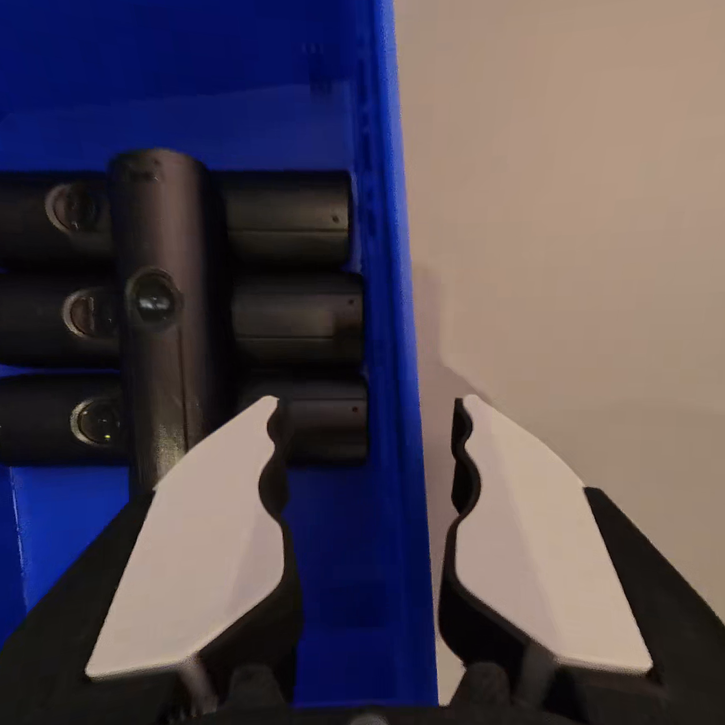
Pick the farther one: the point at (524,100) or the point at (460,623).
the point at (524,100)

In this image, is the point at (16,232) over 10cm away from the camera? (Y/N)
Y

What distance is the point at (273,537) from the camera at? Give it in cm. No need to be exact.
8cm

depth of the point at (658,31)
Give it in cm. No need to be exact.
23cm

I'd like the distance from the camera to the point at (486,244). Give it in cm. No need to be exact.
22cm

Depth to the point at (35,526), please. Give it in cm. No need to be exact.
22cm

